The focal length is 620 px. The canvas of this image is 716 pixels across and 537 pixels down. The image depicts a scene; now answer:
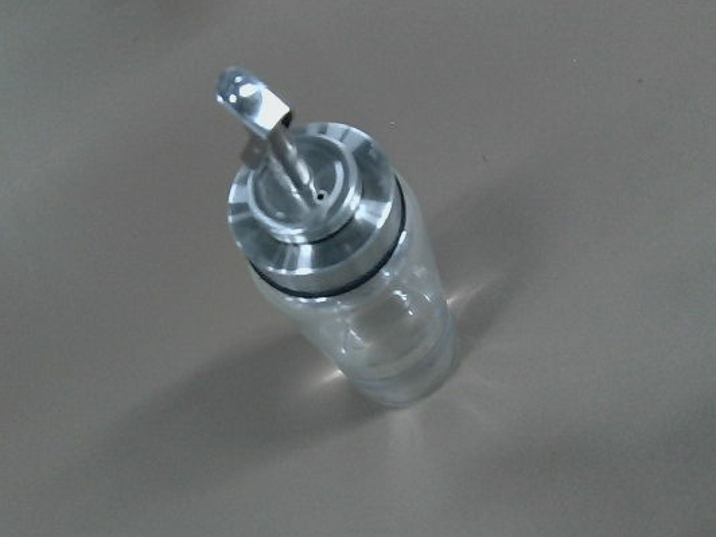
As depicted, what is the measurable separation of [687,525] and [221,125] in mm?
341

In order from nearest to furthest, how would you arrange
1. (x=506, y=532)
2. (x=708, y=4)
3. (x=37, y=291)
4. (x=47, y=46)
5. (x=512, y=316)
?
1. (x=506, y=532)
2. (x=512, y=316)
3. (x=708, y=4)
4. (x=37, y=291)
5. (x=47, y=46)

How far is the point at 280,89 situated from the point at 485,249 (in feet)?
0.580

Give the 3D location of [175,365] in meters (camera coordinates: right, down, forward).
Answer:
(-0.105, 0.056, 0.354)

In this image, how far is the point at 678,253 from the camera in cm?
31.3

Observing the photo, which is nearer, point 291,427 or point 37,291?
point 291,427

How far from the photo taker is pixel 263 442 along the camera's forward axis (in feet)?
1.069

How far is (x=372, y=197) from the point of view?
17.7cm

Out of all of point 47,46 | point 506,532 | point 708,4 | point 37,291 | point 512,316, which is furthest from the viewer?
point 47,46

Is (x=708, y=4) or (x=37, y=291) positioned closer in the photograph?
(x=708, y=4)

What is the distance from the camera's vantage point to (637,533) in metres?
0.273

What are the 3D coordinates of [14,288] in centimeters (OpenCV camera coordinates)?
(-22.4, 1.3, 40.1)

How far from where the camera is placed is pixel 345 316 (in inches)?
7.83

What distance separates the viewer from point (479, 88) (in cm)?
37.6

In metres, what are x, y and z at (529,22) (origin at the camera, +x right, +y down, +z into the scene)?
(0.105, -0.150, 0.385)

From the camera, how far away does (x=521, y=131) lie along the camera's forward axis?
35.9 cm

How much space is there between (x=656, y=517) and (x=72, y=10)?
52.1 centimetres

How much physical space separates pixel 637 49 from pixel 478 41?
9.1 cm

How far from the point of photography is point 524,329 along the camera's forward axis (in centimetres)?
31.7

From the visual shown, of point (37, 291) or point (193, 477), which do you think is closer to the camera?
point (193, 477)

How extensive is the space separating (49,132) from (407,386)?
32.9 centimetres

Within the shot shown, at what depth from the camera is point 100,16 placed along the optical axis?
18.81 inches

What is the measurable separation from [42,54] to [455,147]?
13.15 inches
